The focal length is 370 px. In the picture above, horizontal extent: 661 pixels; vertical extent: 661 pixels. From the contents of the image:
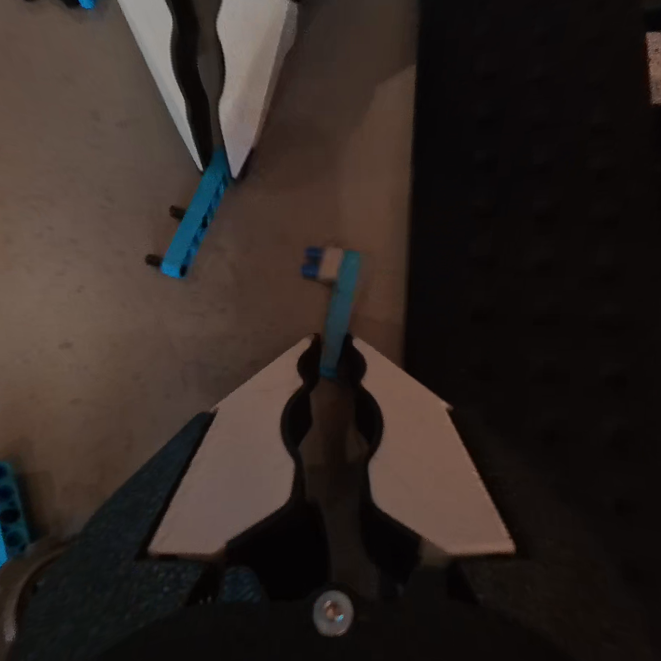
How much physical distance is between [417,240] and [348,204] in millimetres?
37

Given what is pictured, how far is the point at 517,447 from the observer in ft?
0.405

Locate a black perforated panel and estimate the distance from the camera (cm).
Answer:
(518, 266), 14.6 cm

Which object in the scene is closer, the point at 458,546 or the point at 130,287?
the point at 458,546

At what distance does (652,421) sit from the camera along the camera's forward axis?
0.125 metres

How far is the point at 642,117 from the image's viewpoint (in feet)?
0.537

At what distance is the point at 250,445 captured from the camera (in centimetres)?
8.2

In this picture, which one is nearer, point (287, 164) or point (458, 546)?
point (458, 546)

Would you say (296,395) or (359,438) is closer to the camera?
(296,395)

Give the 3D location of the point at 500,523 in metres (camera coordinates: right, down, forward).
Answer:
(0.031, 0.036, 0.063)

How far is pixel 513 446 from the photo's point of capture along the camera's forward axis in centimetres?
12.4

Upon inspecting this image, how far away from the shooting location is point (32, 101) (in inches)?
7.65

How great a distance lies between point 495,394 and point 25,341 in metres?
0.189

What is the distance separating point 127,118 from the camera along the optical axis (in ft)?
0.629

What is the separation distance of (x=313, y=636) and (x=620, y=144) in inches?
8.02

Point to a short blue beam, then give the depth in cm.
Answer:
(342,300), 15.8 cm

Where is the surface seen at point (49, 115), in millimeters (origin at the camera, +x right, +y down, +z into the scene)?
(-132, -99, 192)

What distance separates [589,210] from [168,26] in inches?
6.72

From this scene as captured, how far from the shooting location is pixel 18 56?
202 mm
